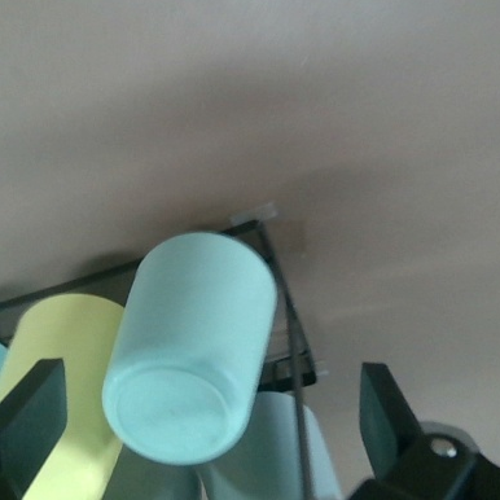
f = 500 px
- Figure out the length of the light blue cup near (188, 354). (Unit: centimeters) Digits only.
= 10.0
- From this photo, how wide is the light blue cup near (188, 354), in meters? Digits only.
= 0.061
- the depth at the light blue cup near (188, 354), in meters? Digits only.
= 0.189
